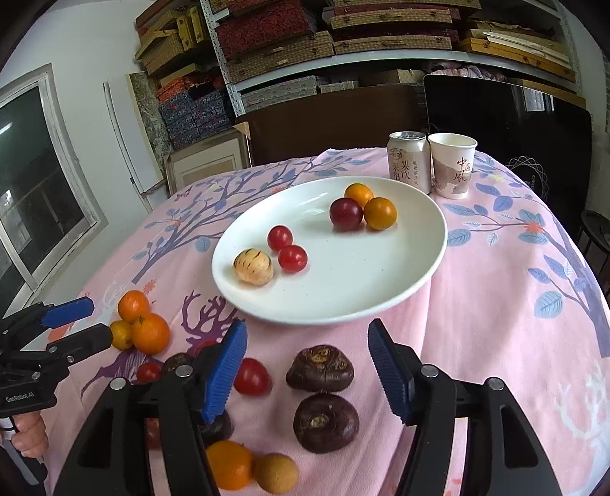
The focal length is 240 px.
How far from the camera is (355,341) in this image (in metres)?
0.176

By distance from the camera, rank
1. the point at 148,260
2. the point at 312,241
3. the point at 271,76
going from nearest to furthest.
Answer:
the point at 312,241, the point at 148,260, the point at 271,76

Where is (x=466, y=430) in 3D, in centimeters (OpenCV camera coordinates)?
(10.0, 11.0, 9.1)

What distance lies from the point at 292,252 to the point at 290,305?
5.3cm

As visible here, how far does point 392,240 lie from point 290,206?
0.521ft

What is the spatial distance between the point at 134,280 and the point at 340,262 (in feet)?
1.118

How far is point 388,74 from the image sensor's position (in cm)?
85.7

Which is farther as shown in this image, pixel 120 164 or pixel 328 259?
pixel 120 164

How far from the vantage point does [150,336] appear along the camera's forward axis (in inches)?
7.53

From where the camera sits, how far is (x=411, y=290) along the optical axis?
159 mm

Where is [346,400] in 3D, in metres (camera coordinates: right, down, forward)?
(0.026, 0.095, 0.128)

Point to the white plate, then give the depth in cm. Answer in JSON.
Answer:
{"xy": [433, 254], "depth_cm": 18.6}

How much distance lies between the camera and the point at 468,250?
8.30 inches

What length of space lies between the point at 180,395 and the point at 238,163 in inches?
49.10

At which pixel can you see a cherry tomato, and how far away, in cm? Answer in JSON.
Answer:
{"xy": [292, 258], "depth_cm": 23.4}

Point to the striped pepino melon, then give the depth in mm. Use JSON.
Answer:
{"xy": [253, 266], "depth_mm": 222}

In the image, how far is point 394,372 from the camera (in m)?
0.074

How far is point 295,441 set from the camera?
0.401 feet

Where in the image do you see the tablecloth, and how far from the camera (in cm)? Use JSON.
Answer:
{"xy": [504, 309], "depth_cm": 14.5}

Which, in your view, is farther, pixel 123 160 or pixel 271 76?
pixel 123 160

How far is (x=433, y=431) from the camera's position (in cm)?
4.3
